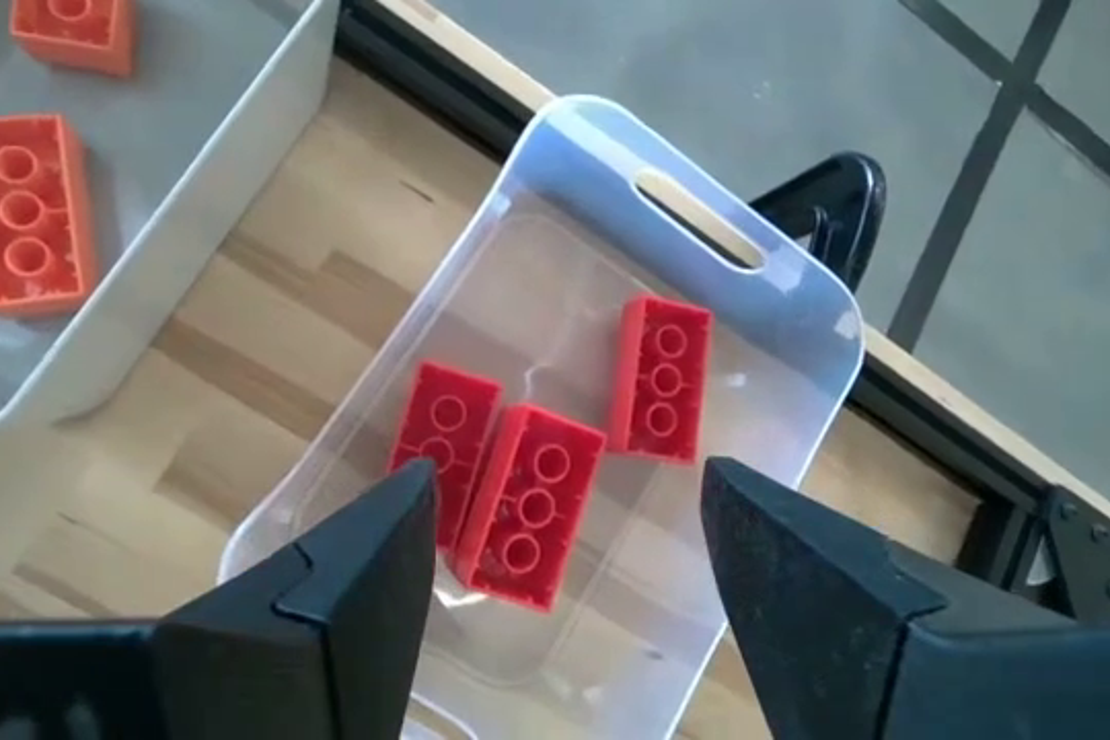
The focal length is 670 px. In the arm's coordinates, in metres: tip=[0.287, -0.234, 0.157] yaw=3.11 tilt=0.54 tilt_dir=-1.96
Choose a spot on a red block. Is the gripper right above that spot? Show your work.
Red block: pixel (527, 510)
Where the gripper would land: (464, 474)
Offset right in the image ≈ 0.020 m
Offset up in the image ≈ -0.012 m
Image right, in the arm's axes = (cos(yaw), sin(yaw)) = (cos(3.11), sin(3.11)) = (-1.000, 0.032)
Image up, in the arm's axes = (-sin(yaw), cos(yaw)) = (-0.032, -1.000)
Move = offset right × image right + offset up × image up = 0.020 × (-1.000, 0.032) + (-0.012) × (-0.032, -1.000) = (-0.020, 0.013) m
Goal = tip + move = (0.287, -0.234) + (-0.020, 0.013) = (0.267, -0.221) m
Length of the move = √((-0.020)² + 0.013²) = 0.024 m
Lined up (within 0.02 m)? 0.024 ≥ 0.02, so no
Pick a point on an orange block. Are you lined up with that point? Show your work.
Orange block: pixel (79, 42)
Where the gripper would land: (464, 474)
Offset right in the image ≈ -0.139 m
Offset up in the image ≈ 0.152 m
Image right, in the arm's axes = (cos(yaw), sin(yaw)) = (cos(3.11), sin(3.11)) = (-1.000, 0.032)
Image up, in the arm's axes = (-sin(yaw), cos(yaw)) = (-0.032, -1.000)
Move = offset right × image right + offset up × image up = -0.139 × (-1.000, 0.032) + 0.152 × (-0.032, -1.000) = (0.134, -0.156) m
Goal = tip + move = (0.287, -0.234) + (0.134, -0.156) = (0.421, -0.390) m
Length of the move = √(0.134² + (-0.156)²) = 0.206 m
Lined up (within 0.02 m)? 0.206 ≥ 0.02, so no
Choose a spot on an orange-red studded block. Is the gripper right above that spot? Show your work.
Orange-red studded block: pixel (23, 194)
Where the gripper would land: (464, 474)
Offset right in the image ≈ -0.151 m
Offset up in the image ≈ 0.093 m
Image right, in the arm's axes = (cos(yaw), sin(yaw)) = (cos(3.11), sin(3.11)) = (-1.000, 0.032)
Image up, in the arm's axes = (-sin(yaw), cos(yaw)) = (-0.032, -1.000)
Move = offset right × image right + offset up × image up = -0.151 × (-1.000, 0.032) + 0.093 × (-0.032, -1.000) = (0.148, -0.098) m
Goal = tip + move = (0.287, -0.234) + (0.148, -0.098) = (0.435, -0.332) m
Length of the move = √(0.148² + (-0.098)²) = 0.178 m
Lined up (within 0.02 m)? 0.178 ≥ 0.02, so no
